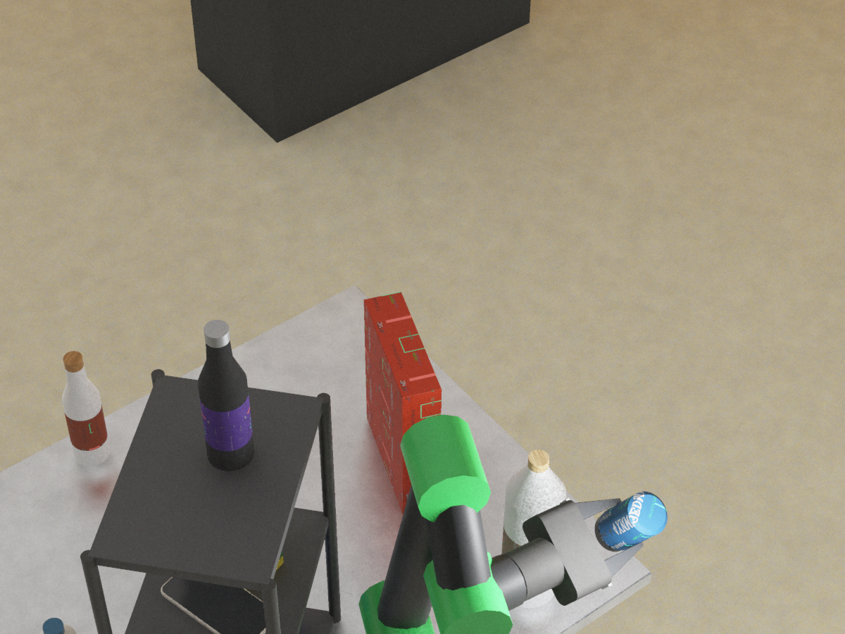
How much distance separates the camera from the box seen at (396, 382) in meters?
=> 2.62
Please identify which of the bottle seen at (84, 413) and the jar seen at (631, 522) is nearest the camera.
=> jar
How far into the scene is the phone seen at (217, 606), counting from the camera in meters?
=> 2.36
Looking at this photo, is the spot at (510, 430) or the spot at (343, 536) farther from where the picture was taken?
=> spot at (510, 430)
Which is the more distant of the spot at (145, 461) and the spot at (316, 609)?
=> spot at (316, 609)
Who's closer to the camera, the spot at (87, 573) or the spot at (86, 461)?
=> spot at (87, 573)
